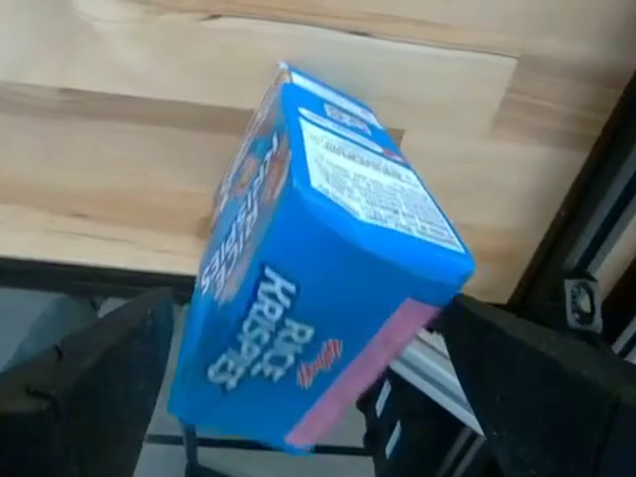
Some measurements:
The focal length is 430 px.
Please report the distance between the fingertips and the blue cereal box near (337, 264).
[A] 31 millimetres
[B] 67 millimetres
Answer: [A]
